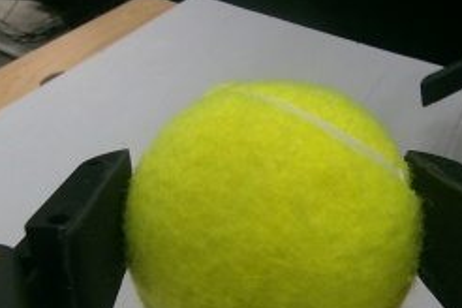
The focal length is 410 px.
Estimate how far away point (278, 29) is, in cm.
53.4
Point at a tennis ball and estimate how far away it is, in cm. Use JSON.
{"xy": [271, 215], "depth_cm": 6.3}
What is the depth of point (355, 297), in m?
0.07
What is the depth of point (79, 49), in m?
0.52
